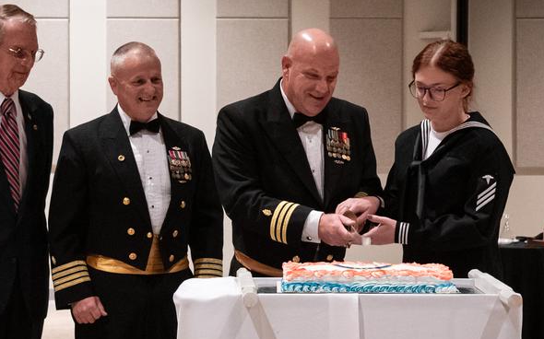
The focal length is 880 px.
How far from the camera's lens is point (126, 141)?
104 inches

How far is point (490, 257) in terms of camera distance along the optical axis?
2341mm

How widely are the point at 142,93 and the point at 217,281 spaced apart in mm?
853

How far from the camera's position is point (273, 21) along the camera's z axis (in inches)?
295

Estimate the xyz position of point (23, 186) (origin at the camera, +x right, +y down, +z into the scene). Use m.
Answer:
(-0.74, 0.05, 2.61)

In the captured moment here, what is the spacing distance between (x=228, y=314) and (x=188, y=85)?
582 centimetres

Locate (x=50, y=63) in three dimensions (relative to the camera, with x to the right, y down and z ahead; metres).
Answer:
(-1.88, -0.90, 7.44)

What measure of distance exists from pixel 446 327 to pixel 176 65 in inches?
233

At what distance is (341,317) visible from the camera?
5.88ft

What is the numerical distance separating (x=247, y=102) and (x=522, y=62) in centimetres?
565

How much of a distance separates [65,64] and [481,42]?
3.56 metres

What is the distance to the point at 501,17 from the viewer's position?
7660mm

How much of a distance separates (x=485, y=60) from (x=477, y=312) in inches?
243

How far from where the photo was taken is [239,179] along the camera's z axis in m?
2.41

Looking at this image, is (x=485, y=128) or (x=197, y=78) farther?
(x=197, y=78)

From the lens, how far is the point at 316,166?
2467 millimetres

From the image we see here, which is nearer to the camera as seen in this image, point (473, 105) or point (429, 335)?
point (429, 335)

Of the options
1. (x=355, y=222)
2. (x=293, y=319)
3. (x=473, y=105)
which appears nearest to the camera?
(x=293, y=319)

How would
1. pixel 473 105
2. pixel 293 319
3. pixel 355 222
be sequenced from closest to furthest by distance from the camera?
1. pixel 293 319
2. pixel 355 222
3. pixel 473 105

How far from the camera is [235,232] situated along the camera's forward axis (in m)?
2.54

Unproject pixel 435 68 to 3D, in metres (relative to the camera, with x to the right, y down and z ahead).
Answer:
(0.43, -0.26, 2.33)

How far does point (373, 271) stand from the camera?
6.37 feet

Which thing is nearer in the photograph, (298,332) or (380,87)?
(298,332)
